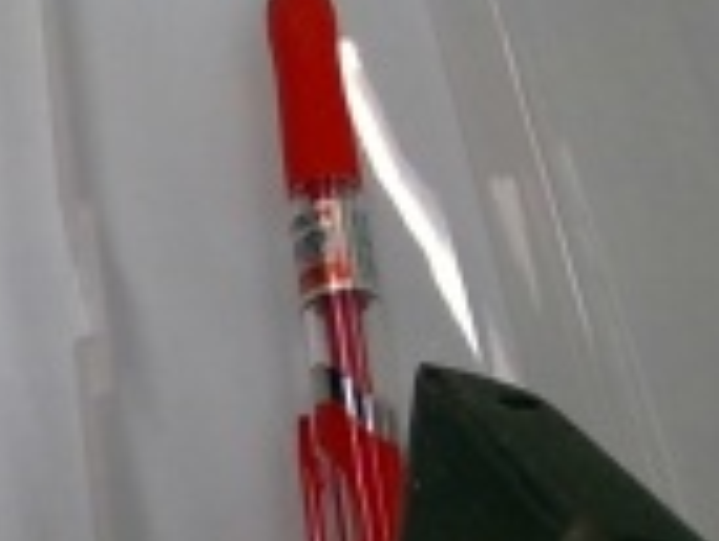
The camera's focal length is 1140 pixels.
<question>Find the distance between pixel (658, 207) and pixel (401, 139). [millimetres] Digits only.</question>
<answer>43</answer>
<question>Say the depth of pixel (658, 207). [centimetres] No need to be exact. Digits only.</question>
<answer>20</answer>
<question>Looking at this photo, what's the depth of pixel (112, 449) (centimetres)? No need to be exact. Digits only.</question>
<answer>17</answer>
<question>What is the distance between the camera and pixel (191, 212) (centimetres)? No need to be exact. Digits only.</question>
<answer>19</answer>
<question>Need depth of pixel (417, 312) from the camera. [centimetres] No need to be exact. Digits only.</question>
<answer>19</answer>
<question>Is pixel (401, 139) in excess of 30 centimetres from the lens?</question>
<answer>no</answer>
